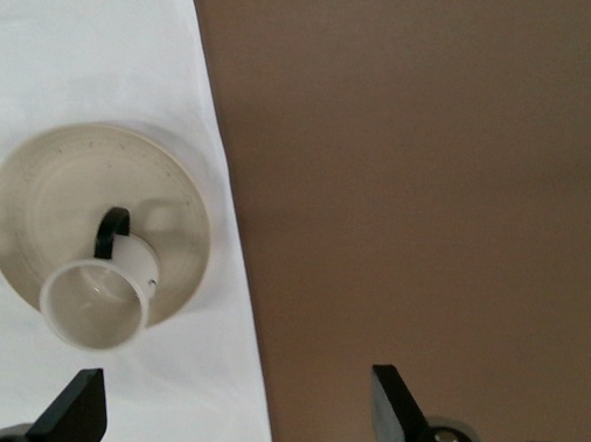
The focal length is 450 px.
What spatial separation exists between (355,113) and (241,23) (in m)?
0.139

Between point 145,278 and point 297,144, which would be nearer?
point 145,278

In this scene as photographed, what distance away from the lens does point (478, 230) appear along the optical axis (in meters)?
0.497

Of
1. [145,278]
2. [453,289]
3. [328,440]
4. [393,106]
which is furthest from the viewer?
[328,440]

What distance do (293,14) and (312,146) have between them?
0.126m

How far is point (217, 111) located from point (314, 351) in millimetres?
295

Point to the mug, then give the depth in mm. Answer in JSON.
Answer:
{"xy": [96, 300], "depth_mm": 469}

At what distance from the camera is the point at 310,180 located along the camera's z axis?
18.44 inches

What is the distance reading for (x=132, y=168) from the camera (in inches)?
17.55

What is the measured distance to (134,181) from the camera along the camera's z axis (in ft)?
1.478

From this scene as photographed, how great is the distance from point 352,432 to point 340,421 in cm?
2.3

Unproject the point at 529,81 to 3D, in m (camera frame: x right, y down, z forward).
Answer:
(0.229, -0.137, 0.450)

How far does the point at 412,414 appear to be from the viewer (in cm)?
12.0

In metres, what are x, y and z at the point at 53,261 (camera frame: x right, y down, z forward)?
(-0.261, 0.044, 0.471)

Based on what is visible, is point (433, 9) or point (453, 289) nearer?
point (433, 9)

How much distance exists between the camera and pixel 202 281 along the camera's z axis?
47.1 centimetres

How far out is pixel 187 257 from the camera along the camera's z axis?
18.78 inches

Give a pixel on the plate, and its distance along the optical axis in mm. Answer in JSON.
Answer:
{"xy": [68, 181], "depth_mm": 447}

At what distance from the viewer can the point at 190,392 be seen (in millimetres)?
538
